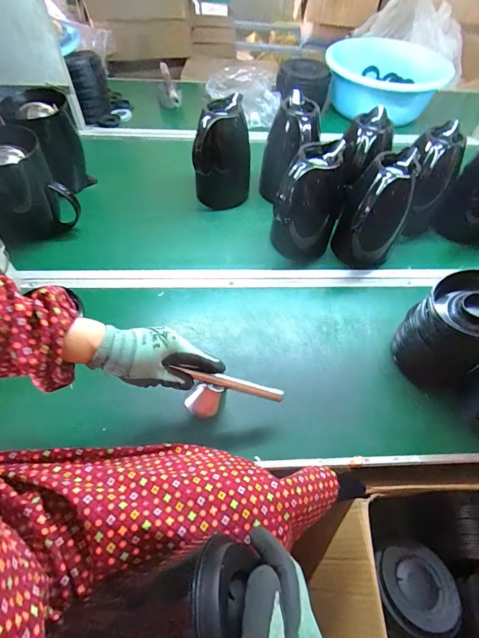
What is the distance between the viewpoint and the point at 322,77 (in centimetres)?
99.0

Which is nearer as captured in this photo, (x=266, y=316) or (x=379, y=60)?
(x=266, y=316)

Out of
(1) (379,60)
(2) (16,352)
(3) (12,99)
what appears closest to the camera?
(2) (16,352)

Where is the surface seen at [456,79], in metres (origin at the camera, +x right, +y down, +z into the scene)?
(0.958, -1.055, 1.486)

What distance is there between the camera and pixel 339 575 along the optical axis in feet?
1.600

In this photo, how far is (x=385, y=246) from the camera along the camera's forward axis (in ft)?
2.298

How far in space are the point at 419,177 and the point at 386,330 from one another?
0.990ft

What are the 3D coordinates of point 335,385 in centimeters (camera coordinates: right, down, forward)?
(16.3, 11.4, 57.4)

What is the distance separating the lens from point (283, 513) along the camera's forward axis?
0.372 m

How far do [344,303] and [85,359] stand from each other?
0.477 meters

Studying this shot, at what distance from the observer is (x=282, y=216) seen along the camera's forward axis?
65.7cm

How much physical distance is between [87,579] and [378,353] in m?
0.519

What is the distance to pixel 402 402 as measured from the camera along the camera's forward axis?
560mm

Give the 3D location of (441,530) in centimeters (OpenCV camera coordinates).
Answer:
(30.8, 32.3, 51.3)

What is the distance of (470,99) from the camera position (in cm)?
115.5

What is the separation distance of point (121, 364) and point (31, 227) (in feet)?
1.705

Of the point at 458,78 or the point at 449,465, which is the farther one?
the point at 458,78

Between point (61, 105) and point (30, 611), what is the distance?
784 mm

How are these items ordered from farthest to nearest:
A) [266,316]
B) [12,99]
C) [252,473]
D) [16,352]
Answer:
[12,99], [266,316], [252,473], [16,352]

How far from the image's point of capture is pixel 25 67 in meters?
0.821

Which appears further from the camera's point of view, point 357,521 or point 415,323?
point 415,323

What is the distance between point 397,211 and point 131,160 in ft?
2.316

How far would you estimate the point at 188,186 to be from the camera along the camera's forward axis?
2.882 ft
